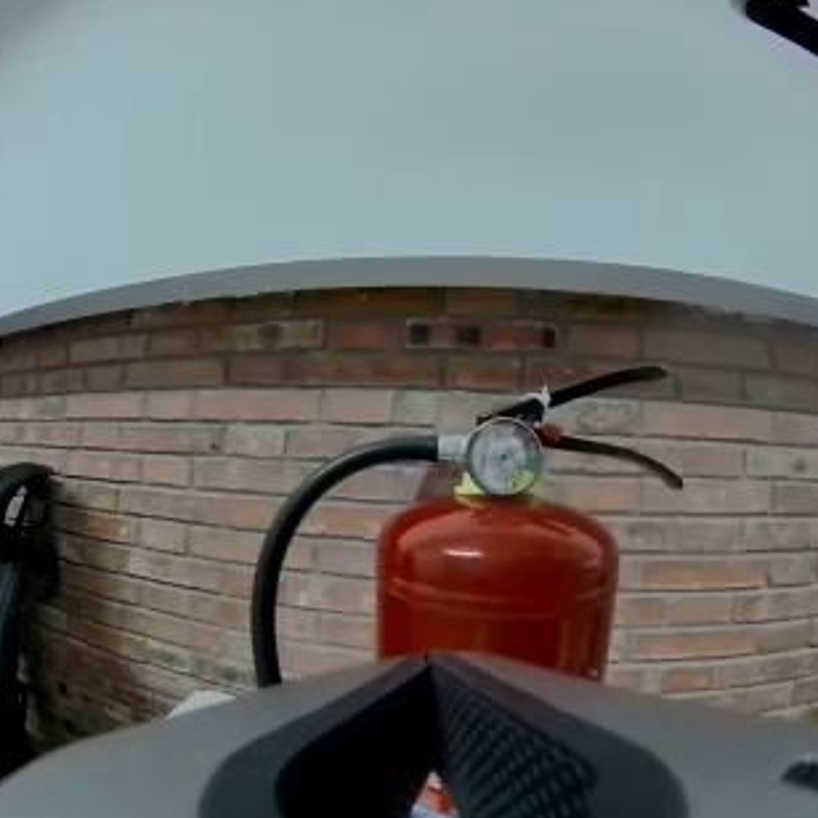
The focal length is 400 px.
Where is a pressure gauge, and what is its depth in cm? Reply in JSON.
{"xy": [500, 455], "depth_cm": 18.7}
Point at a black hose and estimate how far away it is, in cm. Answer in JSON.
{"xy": [412, 447], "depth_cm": 21.3}
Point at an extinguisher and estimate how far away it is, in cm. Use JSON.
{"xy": [476, 569], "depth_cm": 16.4}
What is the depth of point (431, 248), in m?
0.450
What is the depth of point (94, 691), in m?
0.658
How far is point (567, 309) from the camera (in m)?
0.574
